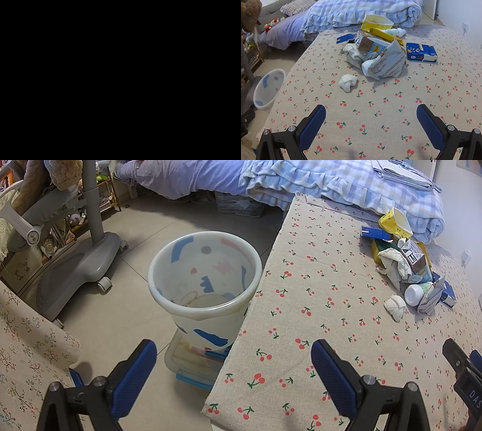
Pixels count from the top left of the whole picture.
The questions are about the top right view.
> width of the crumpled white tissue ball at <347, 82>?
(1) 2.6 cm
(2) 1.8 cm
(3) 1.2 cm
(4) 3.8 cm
4
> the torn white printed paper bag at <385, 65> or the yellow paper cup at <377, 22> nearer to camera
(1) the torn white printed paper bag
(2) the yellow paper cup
1
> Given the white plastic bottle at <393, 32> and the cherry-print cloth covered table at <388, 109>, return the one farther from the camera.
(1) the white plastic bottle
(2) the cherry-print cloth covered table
1
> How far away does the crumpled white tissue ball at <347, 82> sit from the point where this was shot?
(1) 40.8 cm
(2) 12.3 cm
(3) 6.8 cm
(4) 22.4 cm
4
